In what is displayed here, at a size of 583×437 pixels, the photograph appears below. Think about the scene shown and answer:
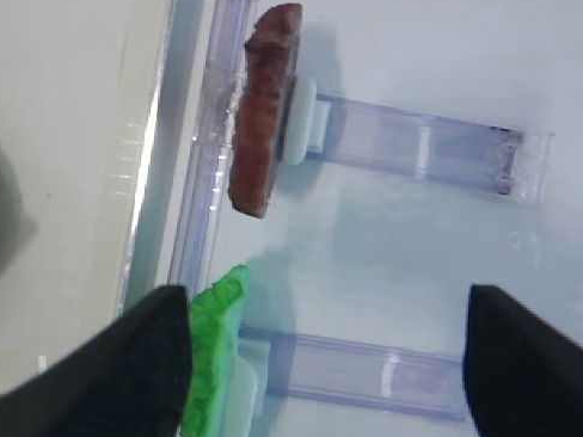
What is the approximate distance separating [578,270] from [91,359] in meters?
0.283

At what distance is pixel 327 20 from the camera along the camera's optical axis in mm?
295

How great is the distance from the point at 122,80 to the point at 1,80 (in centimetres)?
6.0

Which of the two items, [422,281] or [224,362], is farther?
[422,281]

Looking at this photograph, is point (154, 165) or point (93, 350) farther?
point (154, 165)

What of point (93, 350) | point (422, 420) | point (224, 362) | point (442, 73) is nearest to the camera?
point (93, 350)

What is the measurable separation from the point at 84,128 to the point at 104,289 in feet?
0.274

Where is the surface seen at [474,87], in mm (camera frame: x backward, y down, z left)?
(-296, -68, -95)

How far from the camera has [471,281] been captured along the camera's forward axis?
1.012 ft

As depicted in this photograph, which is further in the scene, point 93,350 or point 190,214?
point 190,214

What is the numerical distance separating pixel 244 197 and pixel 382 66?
0.393 feet

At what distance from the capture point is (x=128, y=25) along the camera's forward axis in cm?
29.6

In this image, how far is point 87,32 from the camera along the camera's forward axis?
0.977 feet

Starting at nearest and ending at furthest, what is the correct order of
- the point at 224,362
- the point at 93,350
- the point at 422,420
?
the point at 93,350 → the point at 224,362 → the point at 422,420

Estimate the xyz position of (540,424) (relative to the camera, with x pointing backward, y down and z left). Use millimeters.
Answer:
(-85, 30, -36)

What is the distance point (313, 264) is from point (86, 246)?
0.387ft

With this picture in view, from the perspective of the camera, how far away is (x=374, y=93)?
298mm

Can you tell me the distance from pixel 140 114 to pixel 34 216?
0.252ft

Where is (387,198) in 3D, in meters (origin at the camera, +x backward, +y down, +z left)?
(-0.304, -0.010, -0.051)

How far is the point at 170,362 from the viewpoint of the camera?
0.359 feet

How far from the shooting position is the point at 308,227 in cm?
30.8

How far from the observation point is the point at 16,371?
32.2 cm

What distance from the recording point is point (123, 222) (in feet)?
1.006
